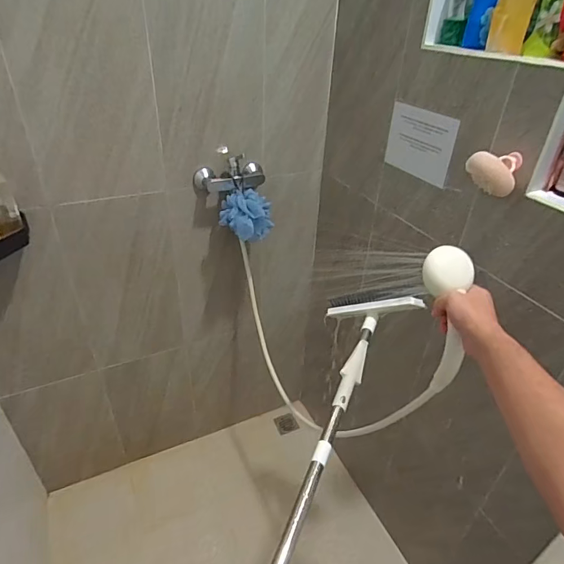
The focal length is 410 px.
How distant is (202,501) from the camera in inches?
60.97

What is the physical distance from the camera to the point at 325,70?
1139 mm

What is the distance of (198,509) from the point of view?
153.2cm

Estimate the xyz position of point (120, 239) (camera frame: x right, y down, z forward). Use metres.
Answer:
(-0.450, -0.117, 1.137)

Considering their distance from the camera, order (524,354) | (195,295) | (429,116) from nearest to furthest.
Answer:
(524,354) < (429,116) < (195,295)

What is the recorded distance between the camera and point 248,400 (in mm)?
1704

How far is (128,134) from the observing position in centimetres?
100.7

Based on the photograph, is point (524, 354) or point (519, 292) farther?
point (519, 292)

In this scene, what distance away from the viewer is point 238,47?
1.022 m

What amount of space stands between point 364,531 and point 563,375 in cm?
99.1

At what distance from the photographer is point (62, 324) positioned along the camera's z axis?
120.0cm

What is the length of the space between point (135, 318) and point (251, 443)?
0.783 meters

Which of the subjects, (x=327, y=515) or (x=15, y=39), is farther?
(x=327, y=515)

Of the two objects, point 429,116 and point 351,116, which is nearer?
point 429,116

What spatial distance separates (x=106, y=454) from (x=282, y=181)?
3.888 ft

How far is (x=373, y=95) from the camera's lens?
102.5cm

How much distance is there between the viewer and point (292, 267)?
148.0 cm

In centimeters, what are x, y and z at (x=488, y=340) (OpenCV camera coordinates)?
(26.4, 7.5, 51.8)

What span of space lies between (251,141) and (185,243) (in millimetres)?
364

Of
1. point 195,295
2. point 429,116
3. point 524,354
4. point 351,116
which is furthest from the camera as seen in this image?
point 195,295

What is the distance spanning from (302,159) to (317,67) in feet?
0.845

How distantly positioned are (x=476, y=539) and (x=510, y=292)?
2.243ft

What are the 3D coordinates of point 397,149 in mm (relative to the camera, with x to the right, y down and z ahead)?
(285, -325, 1000)
